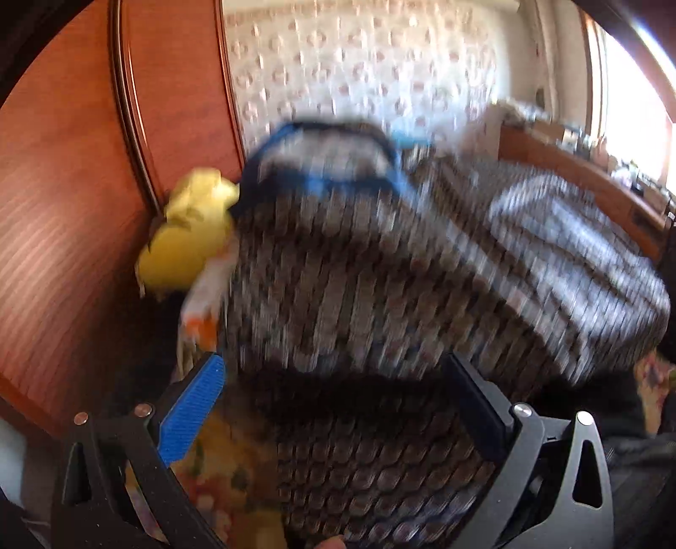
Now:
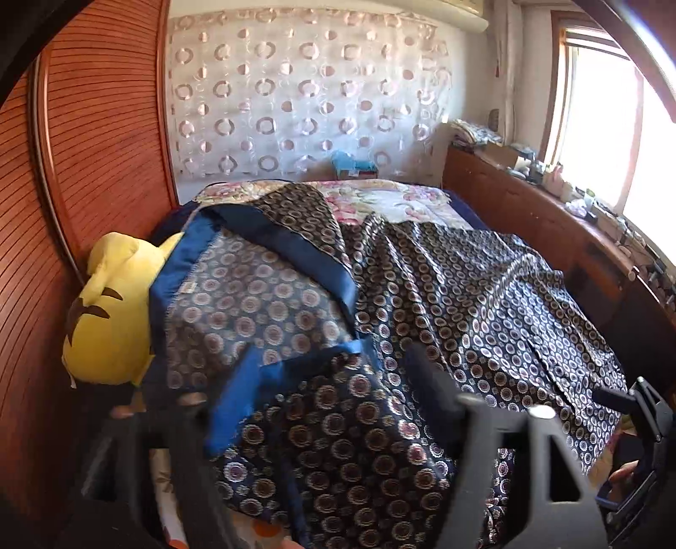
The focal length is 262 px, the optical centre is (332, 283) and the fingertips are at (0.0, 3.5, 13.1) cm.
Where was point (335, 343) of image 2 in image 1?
[383, 177]
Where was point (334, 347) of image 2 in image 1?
[382, 179]
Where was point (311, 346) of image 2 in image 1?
[365, 177]
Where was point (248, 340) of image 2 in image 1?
[320, 167]
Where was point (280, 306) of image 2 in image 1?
[345, 154]
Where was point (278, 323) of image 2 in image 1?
[342, 162]
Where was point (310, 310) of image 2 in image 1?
[367, 156]
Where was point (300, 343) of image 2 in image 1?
[357, 175]
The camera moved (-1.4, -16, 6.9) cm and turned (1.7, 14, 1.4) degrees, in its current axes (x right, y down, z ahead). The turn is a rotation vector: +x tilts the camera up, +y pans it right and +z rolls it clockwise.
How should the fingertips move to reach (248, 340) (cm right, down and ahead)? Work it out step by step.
Same point in image 1: (320, 167)
Lens distortion: too large to triangulate
Estimated depth ≈ 18.7 cm
Right of the camera ≈ -6.3 cm
Down from the camera ≈ 4.3 cm
From the fingertips = (right, down, depth) - fingertips = (-6.3, 4.3, 18.7) - (0.0, 3.5, 13.1) = (-6.3, 0.8, 5.6) cm
Would closing now pinch that exact spot? no
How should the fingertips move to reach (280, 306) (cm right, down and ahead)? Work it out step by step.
Same point in image 1: (345, 154)
Lens distortion: too large to triangulate
Estimated depth ≈ 20.5 cm
Right of the camera = (x - centre x) · depth / focal length = (280 - 332) · 20.5 / 262 = -4.1 cm
Down from the camera = (y - centre y) · depth / focal length = (306 - 283) · 20.5 / 262 = 1.8 cm
From the fingertips = (right, down, depth) - fingertips = (-4.1, 1.8, 20.5) - (0.0, 3.5, 13.1) = (-4.1, -1.7, 7.4) cm
Would closing now pinch that exact spot? no
